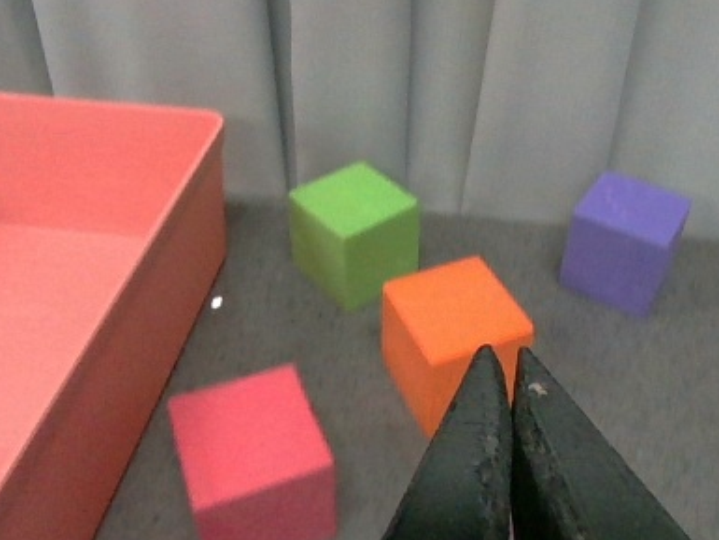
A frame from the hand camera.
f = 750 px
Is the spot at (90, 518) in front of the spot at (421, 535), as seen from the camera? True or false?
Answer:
false
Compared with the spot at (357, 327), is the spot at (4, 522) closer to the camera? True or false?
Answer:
true
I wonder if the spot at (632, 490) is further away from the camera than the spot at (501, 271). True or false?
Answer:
false
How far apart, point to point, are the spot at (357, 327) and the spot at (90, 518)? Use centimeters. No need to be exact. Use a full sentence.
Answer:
In the real scene, the spot at (357, 327) and the spot at (90, 518) are separated by 19cm, point to point.
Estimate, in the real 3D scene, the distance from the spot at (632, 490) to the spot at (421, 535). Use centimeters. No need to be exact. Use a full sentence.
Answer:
The segment joining the spot at (632, 490) and the spot at (421, 535) has a length of 2cm.
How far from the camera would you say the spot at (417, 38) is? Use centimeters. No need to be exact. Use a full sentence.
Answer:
The spot at (417, 38) has a depth from the camera of 50cm.
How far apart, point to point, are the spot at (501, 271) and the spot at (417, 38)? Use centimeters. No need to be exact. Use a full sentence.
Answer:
The 3D distance between the spot at (501, 271) and the spot at (417, 38) comes to 17cm.
